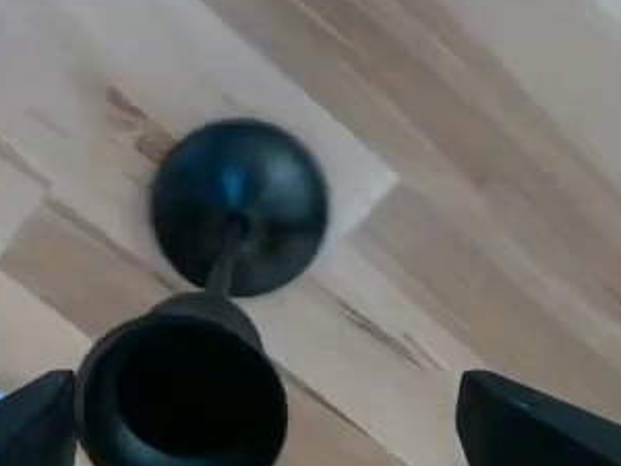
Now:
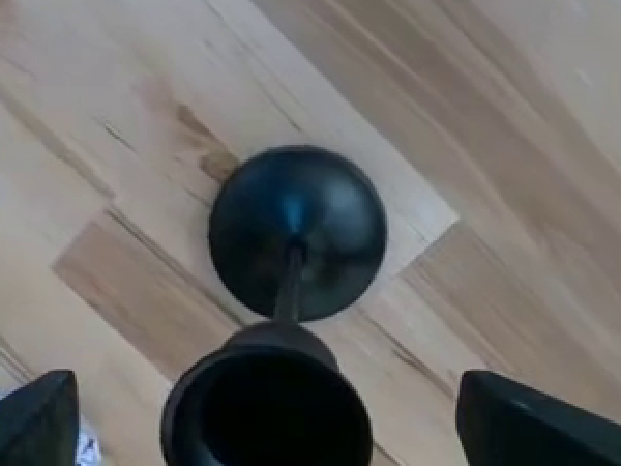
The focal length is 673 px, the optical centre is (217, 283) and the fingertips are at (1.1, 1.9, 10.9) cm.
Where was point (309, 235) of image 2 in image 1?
[248, 207]
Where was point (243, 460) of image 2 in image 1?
[161, 436]
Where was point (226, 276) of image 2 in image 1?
[174, 257]
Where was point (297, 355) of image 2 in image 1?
[205, 322]
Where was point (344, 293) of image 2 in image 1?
[290, 263]
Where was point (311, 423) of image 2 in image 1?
[228, 392]
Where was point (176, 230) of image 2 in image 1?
[119, 215]
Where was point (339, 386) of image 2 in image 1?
[248, 352]
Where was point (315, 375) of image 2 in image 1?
[224, 342]
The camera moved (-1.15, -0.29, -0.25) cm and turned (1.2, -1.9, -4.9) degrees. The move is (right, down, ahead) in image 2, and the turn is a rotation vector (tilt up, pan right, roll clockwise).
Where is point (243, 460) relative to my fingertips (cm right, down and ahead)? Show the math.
Same point in image 1: (161, 436)
Lens distortion: small
With the camera's turn undone = (161, 436) rotated by (-1.2, 1.9, 4.9) degrees = (170, 446)
Parallax in x = 170 - 243 = -73 px
Pixels from centre = 170 - 217 = -47 px
Depth = (focal length * move right - pixels from centre * move ahead) / parallax = (673 * (-1.15) - (-47) * (-0.25)) / (-73) = (-773.95 - 11.75) / (-73) = -785.7 / (-73) = 10.8 cm
Right of the camera = (x - centre x) * depth / focal length = (243 - 217) * 10.8 / 673 = 0.4 cm
Down from the camera = (y - centre y) * depth / focal length = (460 - 283) * 10.8 / 673 = 2.8 cm
Offset = (right, down, depth) - fingertips = (0.4, 2.8, 10.8) - (1.1, 1.9, 10.9) = (-0.7, 0.9, -0.1) cm
Between the fingers? yes
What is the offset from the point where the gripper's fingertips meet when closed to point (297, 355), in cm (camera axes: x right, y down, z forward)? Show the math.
Same point in image 1: (205, 322)
Lens distortion: small
With the camera's turn undone = (205, 322) rotated by (-1.2, 1.9, 4.9) degrees = (223, 336)
Parallax in x = 223 - 297 = -74 px
Pixels from centre = 223 - 217 = 6 px
Depth = (focal length * move right - pixels from centre * move ahead) / parallax = (673 * (-1.15) - 6 * (-0.25)) / (-74) = (-773.95 - (-1.5)) / (-74) = -772.45 / (-74) = 10.4 cm
Right of the camera = (x - centre x) * depth / focal length = (297 - 217) * 10.4 / 673 = 1.2 cm
Down from the camera = (y - centre y) * depth / focal length = (355 - 283) * 10.4 / 673 = 1.1 cm
Offset = (right, down, depth) - fingertips = (1.2, 1.1, 10.4) - (1.1, 1.9, 10.9) = (0.1, -0.8, -0.5) cm
Between the fingers? yes
